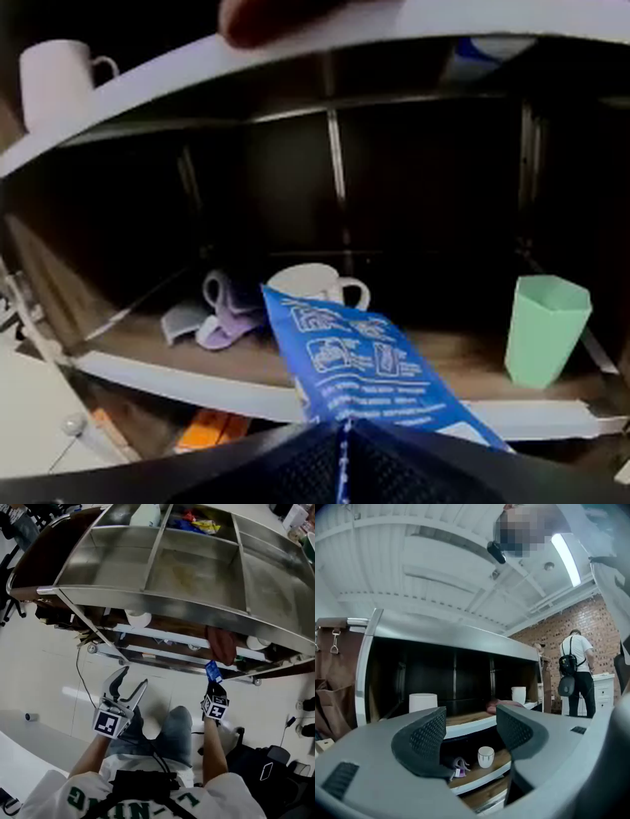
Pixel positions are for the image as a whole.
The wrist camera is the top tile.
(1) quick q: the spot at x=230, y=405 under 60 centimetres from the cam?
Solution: Yep
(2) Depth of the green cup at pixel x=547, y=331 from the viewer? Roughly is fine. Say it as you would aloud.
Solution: Twenty centimetres
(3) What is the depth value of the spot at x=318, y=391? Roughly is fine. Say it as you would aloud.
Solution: Thirteen centimetres
